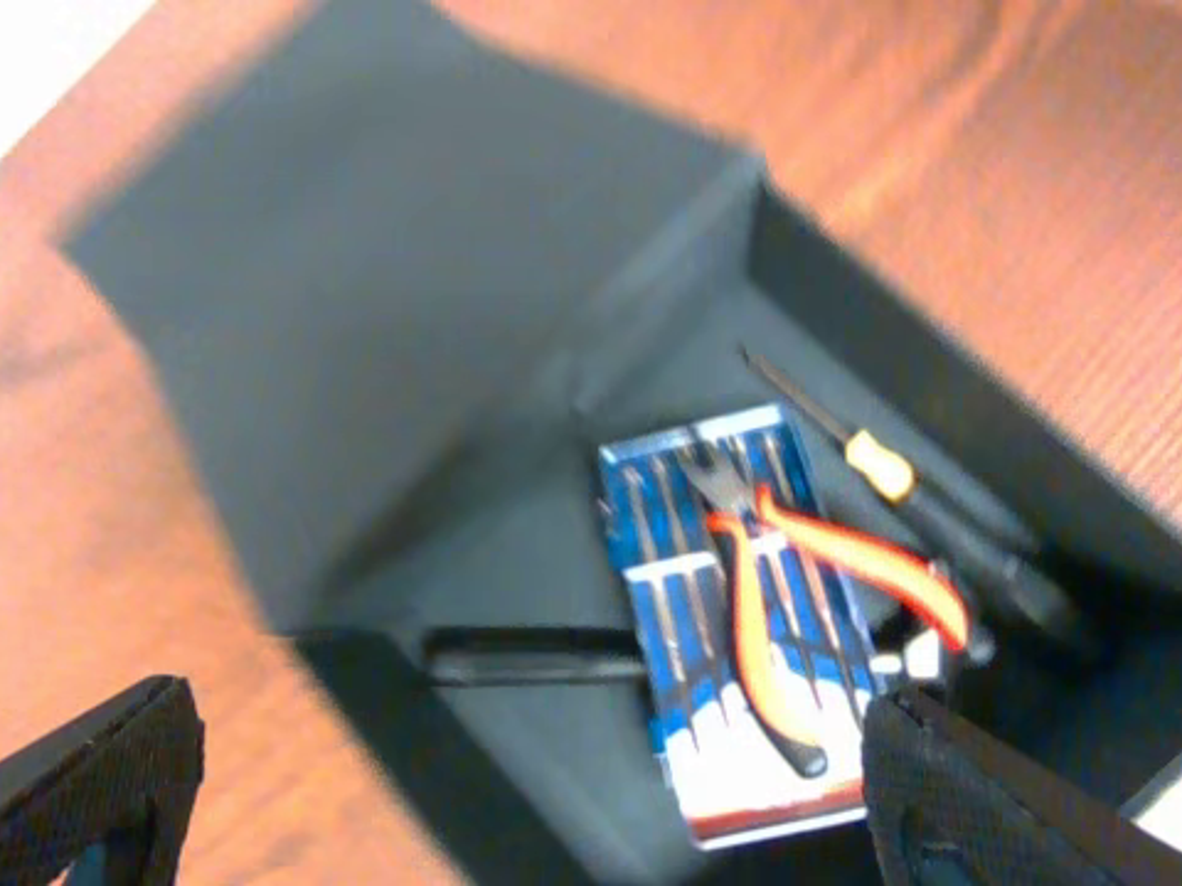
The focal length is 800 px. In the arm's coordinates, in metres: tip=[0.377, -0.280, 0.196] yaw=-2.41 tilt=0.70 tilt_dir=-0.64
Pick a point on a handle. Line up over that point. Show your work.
Handle: pixel (789, 734)
Going straight down, the gripper lands at: (625, 664)
Error right in the picture ≈ 0.051 m
Error up in the picture ≈ -0.019 m
Picture right, in the arm's axes = (cos(yaw), sin(yaw)) = (cos(-2.41), sin(-2.41)) = (-0.744, -0.668)
Picture up, in the arm's axes = (-sin(yaw), cos(yaw)) = (0.668, -0.744)
Move = error right · picture right + error up · picture up = 0.051 · (-0.744, -0.668) + (-0.019) · (0.668, -0.744) = (-0.051, -0.020) m
Goal = tip + move = (0.377, -0.280) + (-0.051, -0.020) = (0.326, -0.300) m
Length of the move = √((-0.051)² + (-0.020)²) = 0.055 m
Already lined up (within 0.02 m)? 0.055 ≥ 0.02, so no
